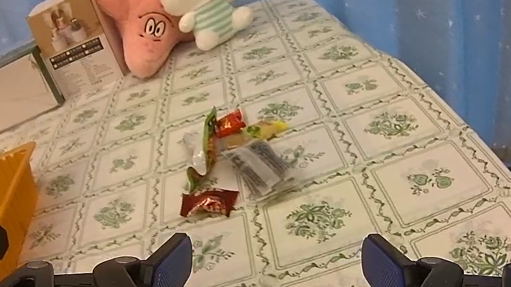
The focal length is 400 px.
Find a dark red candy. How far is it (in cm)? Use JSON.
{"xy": [209, 202], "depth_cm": 35.8}
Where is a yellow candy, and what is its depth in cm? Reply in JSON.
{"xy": [268, 130], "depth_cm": 43.0}
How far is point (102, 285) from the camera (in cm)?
8.0
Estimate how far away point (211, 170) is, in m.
0.418
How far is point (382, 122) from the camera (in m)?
0.406
